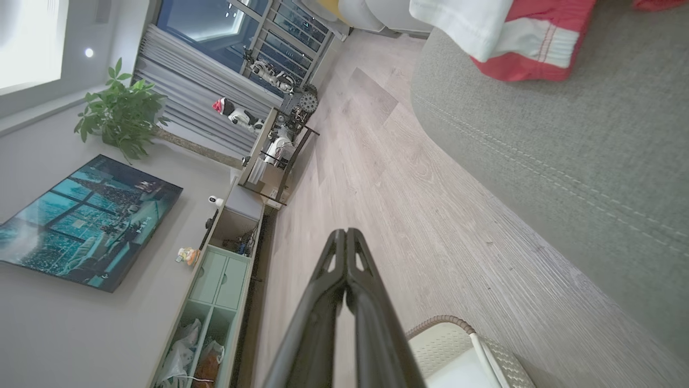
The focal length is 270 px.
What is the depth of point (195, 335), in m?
1.610
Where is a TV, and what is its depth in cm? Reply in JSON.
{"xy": [75, 237], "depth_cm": 188.3}
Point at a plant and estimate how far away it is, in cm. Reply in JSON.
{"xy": [118, 116], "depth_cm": 289.7}
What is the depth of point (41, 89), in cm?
267.3
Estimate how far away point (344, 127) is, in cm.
183.8
